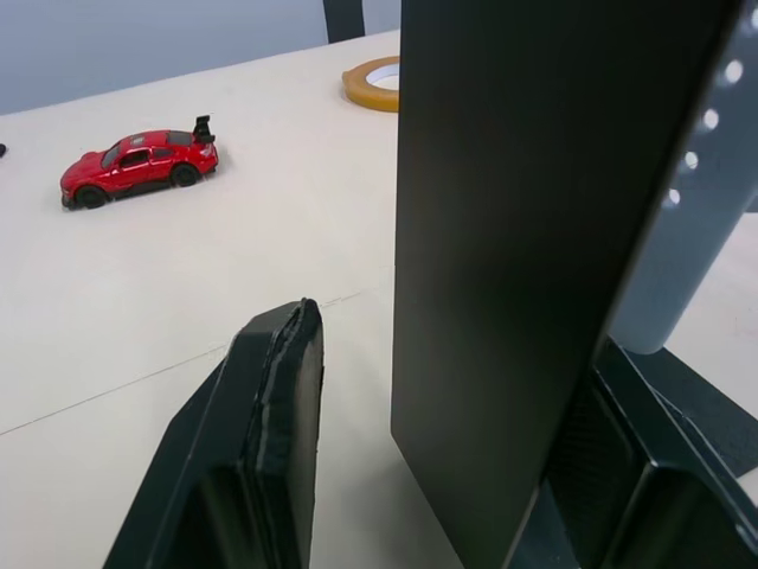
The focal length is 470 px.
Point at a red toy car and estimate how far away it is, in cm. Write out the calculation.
Pixel: (156, 159)
Edges: (61, 187), (213, 146)
Size in the image = sqrt((213 - 61)^2 + (187 - 146)^2) = 157 px
Physical size: about 9.9 cm
Distance = focal length * physical size / size in the image = 470 * 9.9 / 157 = 29.6 cm
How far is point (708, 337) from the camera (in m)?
0.182
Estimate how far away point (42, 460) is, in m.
0.167
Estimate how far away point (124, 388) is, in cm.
18.8
